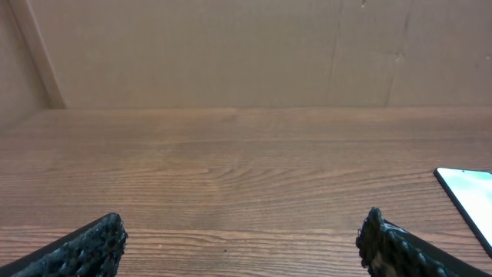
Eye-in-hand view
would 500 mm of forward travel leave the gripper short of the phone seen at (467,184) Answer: nope
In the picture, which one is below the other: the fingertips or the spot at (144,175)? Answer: the fingertips
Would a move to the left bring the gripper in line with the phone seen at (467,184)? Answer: nope
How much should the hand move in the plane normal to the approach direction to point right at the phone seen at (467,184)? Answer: 310 mm to the right, then 138 mm down
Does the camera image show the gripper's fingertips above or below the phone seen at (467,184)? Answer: below
